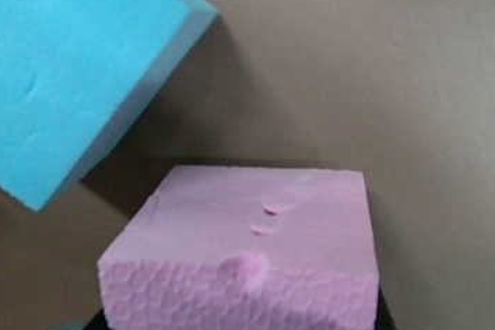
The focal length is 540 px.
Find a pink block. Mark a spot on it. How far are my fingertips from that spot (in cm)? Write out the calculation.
Where the fingertips would meet: at (254, 312), depth ≈ 16.4 cm
Pink block: at (238, 283), depth ≈ 11.5 cm
Forward = object depth - fingertip depth = 11.5 - 16.4 = -4.9 cm
Right of the fingertips ≈ 0.0 cm
Down from the fingertips ≈ -2.5 cm
Distance = sqrt(forward^2 + right^2 + down^2) = sqrt((-4.9)^2 + 0.0^2 + (-2.5)^2) = 5.5 cm
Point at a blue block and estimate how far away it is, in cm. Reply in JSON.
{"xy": [14, 25], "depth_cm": 11.8}
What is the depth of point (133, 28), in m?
0.119
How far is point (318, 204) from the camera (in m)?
0.149
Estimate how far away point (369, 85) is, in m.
0.182
